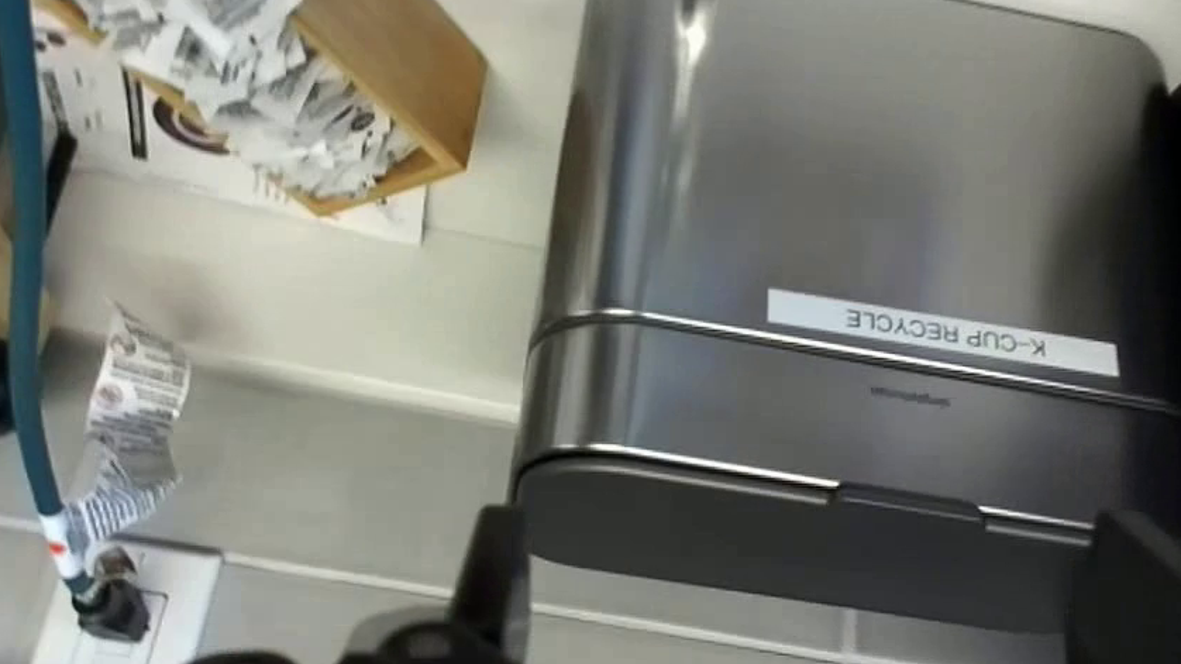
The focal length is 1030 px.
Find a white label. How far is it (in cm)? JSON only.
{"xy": [799, 310], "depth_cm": 33.5}
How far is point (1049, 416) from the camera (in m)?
0.332
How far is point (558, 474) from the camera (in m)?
0.321
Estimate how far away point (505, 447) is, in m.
0.566
